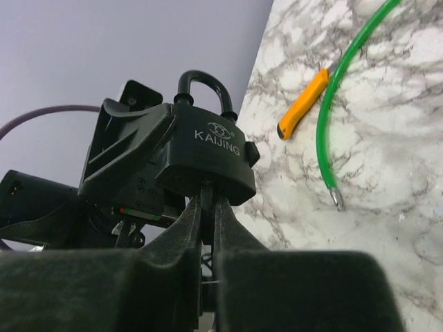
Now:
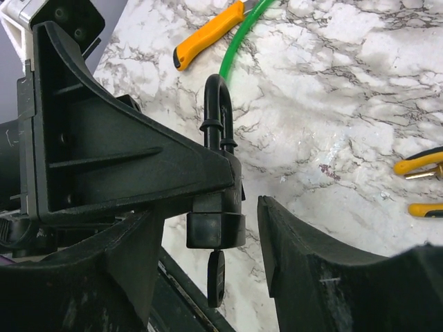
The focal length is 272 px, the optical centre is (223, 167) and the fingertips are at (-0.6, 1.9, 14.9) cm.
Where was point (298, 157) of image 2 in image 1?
[414, 189]
